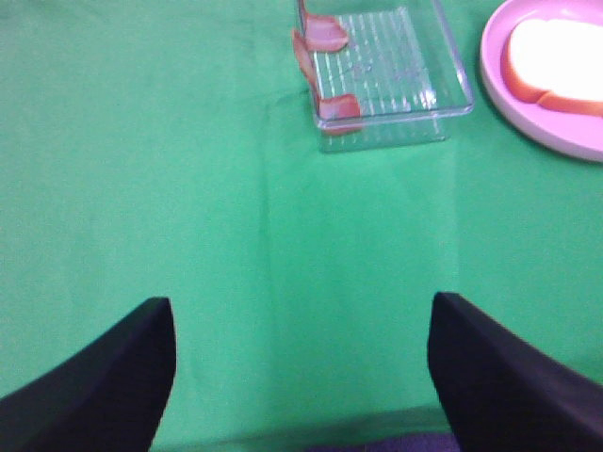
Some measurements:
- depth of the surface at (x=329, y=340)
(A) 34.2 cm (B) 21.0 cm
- A
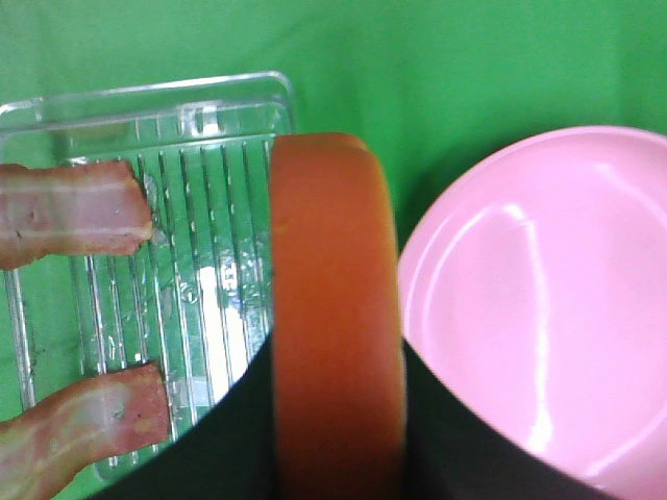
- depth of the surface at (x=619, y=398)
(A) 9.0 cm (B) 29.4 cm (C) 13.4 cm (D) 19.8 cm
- B
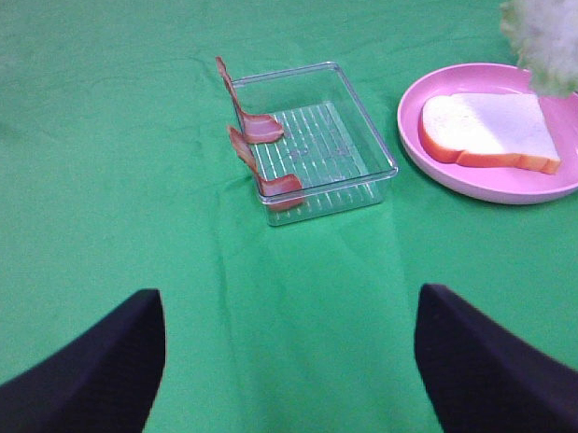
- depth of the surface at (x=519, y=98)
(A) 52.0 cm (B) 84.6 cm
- A
